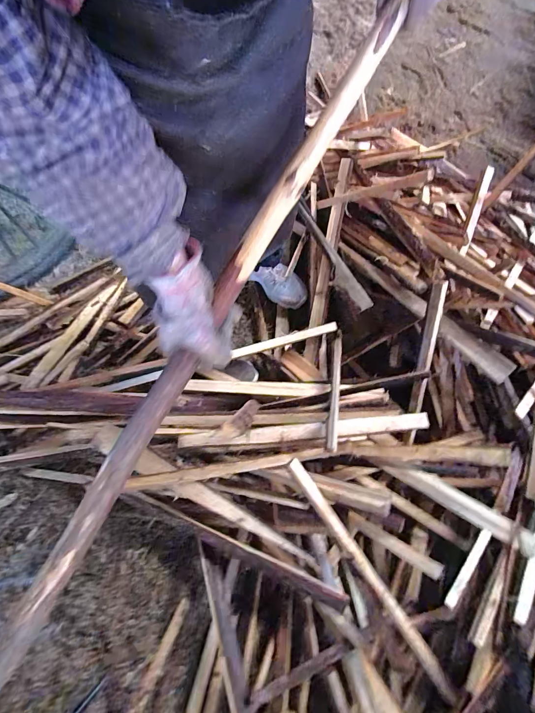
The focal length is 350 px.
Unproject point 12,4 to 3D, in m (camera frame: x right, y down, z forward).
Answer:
(-0.135, -0.187, 0.176)

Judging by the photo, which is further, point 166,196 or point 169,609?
point 169,609

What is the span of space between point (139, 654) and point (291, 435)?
0.508 m

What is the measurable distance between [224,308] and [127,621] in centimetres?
70.1

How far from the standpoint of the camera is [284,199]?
39.2cm

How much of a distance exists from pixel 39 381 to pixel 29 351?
123 millimetres

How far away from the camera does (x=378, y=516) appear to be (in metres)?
0.579

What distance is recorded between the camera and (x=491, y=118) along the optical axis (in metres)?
1.243

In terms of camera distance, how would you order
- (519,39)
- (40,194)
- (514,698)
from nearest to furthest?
(40,194), (514,698), (519,39)

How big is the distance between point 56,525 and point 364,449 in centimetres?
66.6

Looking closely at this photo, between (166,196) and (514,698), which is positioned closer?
(166,196)

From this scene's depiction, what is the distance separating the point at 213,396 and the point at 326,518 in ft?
1.097

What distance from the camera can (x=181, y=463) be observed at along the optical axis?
705mm

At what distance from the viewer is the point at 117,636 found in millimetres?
704

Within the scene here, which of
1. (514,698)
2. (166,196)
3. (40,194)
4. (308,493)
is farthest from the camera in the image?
(514,698)

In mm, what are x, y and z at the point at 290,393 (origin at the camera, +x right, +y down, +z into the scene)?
(51, 82, 790)

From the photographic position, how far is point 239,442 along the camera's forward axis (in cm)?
70.6

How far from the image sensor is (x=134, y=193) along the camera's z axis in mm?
282

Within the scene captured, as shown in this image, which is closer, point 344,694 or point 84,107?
point 84,107

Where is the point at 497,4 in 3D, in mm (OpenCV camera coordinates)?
(1020, -1561, 1469)

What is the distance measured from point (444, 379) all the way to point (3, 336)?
3.436 feet

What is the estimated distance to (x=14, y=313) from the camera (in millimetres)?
853

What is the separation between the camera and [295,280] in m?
0.911
